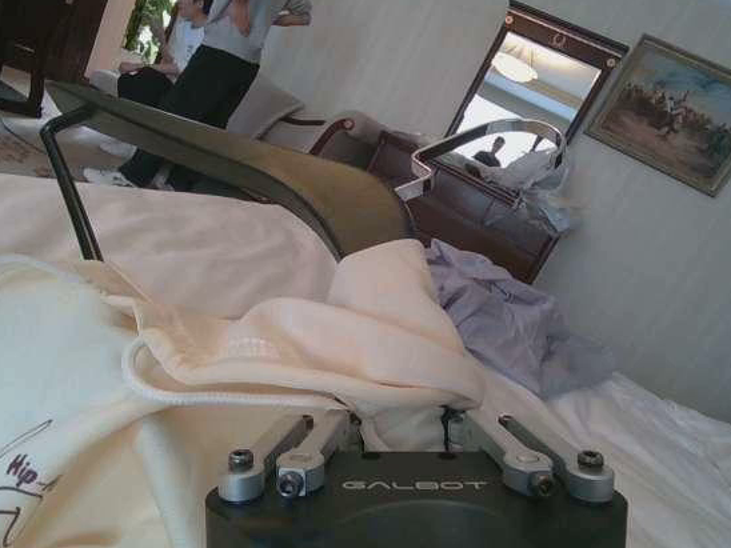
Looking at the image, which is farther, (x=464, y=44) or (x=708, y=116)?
(x=464, y=44)

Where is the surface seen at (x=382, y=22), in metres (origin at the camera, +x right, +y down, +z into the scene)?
(0.111, -1.652, 3.449)

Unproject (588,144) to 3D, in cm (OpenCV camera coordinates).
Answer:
(131.6, -76.2, 306.6)

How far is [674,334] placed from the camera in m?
2.98

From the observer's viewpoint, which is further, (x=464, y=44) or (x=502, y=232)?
(x=464, y=44)

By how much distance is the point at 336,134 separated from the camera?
285.0 cm

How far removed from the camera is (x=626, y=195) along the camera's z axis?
118.77 inches

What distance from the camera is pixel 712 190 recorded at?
285.1 cm

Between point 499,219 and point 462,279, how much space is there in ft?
6.64

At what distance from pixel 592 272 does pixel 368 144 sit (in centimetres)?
153.8

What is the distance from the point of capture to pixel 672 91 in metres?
2.88

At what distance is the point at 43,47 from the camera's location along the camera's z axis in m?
3.20

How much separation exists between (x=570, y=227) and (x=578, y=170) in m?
0.57

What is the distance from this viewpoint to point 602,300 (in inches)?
122.30

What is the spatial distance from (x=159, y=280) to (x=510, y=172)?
2.60m

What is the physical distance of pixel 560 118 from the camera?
307.2cm
